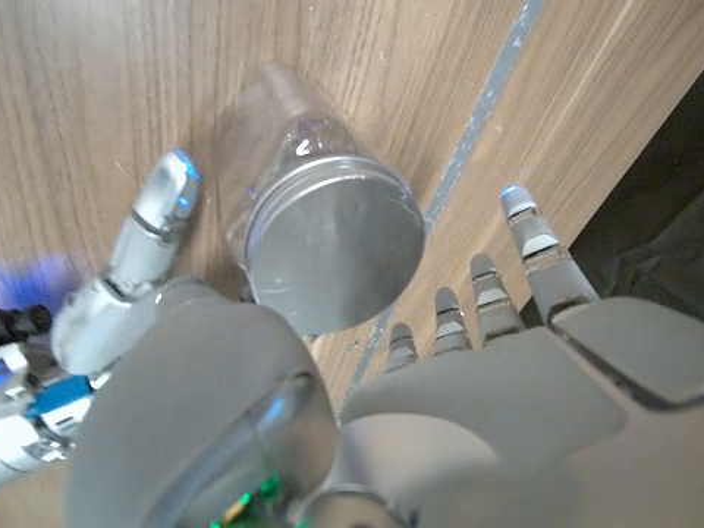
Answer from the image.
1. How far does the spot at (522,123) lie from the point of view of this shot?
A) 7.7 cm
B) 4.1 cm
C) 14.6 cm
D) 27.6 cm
D)
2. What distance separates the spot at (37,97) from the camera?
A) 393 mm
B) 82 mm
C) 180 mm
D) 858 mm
C)
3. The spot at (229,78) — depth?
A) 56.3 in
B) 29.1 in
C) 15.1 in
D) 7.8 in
D)
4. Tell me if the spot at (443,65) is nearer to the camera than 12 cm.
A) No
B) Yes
A)
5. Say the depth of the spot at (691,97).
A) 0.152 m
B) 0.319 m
B)
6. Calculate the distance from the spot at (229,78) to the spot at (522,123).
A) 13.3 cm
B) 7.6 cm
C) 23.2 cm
C)
